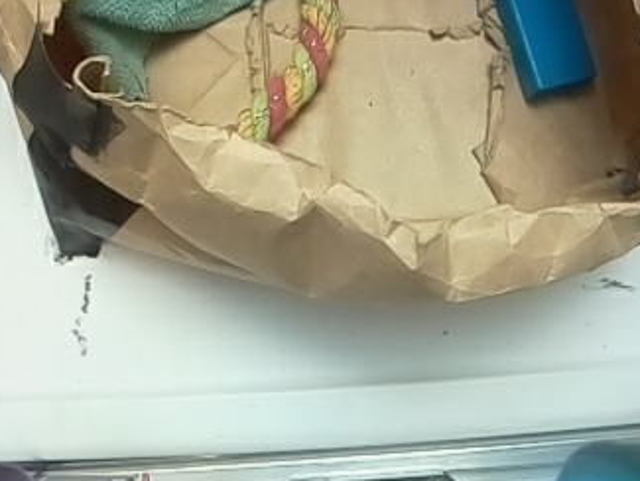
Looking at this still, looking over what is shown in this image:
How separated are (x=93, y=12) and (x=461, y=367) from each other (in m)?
0.219

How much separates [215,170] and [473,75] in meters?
0.172

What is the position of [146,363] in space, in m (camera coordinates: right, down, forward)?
(-0.077, 0.055, 0.285)

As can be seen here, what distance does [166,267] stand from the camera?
29.1 cm

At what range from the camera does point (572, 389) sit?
0.291 meters

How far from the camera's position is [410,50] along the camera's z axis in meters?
0.314

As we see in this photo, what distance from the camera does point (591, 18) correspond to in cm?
30.1

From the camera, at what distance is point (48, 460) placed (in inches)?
11.01

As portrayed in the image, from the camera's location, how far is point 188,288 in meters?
0.290

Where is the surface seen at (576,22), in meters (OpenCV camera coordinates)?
(0.115, -0.098, 0.298)

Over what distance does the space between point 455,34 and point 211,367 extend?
0.633 ft

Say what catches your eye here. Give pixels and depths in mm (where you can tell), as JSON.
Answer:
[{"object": "paper bag", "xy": [280, 215]}, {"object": "white lid", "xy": [357, 355], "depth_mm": 290}, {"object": "multicoloured rope", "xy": [321, 22]}, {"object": "blue block", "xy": [544, 24], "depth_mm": 297}]

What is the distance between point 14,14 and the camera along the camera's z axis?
0.198 meters

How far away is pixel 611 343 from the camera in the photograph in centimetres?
29.6

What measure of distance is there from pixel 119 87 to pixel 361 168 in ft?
0.375
